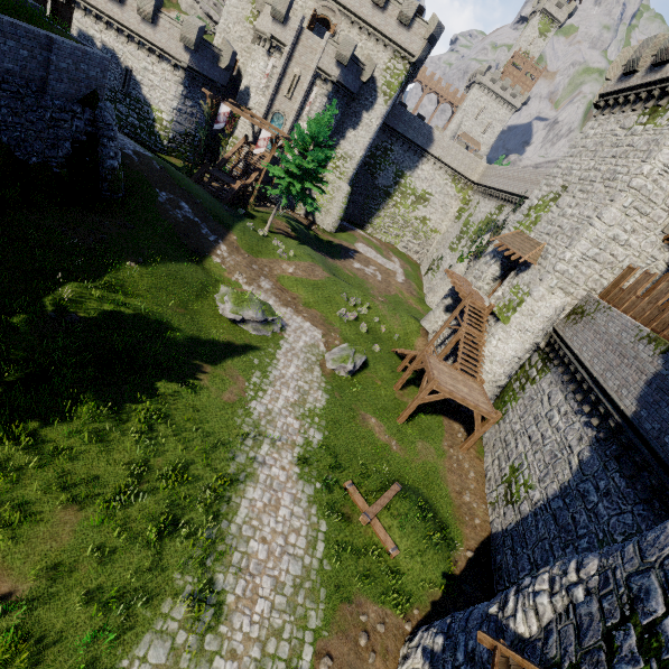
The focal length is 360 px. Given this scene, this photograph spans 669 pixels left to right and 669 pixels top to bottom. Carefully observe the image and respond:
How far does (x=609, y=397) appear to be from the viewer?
532 inches

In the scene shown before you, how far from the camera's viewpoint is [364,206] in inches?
2035

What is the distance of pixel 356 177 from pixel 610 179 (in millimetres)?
33889

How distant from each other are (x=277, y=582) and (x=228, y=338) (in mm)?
10819

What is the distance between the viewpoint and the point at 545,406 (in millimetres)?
17871

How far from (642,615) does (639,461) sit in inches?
255

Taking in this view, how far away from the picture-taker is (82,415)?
36.0 feet

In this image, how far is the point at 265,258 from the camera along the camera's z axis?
2729 cm

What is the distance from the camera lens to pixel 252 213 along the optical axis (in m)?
32.8

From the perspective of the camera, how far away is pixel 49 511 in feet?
28.5

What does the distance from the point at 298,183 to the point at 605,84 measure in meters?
21.9

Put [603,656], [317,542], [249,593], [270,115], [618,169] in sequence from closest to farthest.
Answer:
[603,656], [249,593], [317,542], [618,169], [270,115]

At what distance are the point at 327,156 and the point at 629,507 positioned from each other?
28.4m

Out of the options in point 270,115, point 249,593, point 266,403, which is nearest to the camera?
point 249,593

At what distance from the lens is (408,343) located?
28.5m

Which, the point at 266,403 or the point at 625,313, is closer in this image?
the point at 266,403

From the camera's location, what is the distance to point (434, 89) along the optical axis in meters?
76.5

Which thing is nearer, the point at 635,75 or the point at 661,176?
the point at 661,176

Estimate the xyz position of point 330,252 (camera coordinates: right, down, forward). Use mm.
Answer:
(-485, -8666, 37952)

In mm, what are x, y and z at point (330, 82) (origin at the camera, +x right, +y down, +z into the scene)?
(-458, -25229, 35831)

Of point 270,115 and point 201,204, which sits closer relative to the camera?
point 201,204

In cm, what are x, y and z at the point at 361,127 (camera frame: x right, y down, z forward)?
(304, -2351, 4063)

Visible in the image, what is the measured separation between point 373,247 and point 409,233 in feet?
27.9
